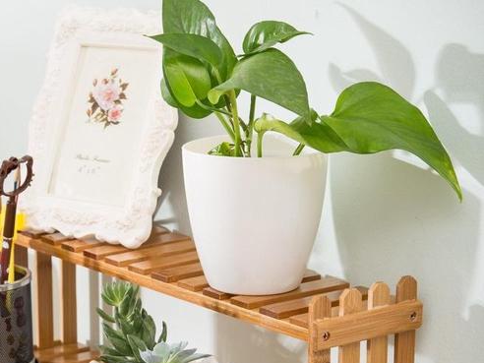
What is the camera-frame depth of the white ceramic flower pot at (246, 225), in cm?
203.9
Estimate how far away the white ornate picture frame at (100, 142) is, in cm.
227.4
